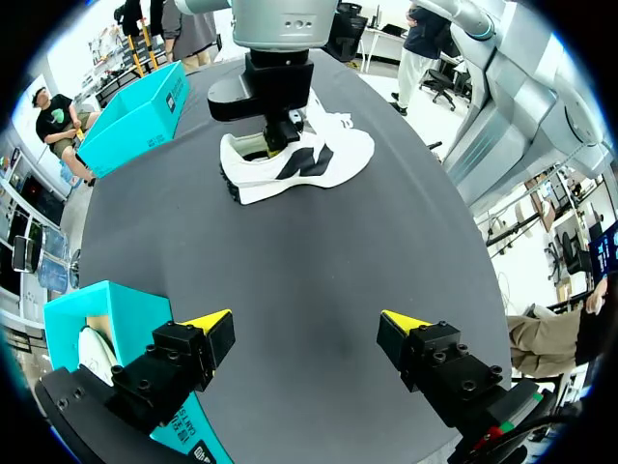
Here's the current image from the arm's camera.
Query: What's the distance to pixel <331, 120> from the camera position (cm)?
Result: 30.2 cm.
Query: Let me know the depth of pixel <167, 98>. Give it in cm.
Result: 35.6 cm.
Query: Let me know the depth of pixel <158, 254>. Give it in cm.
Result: 29.7 cm.
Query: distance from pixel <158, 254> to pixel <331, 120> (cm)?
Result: 38.4 cm.
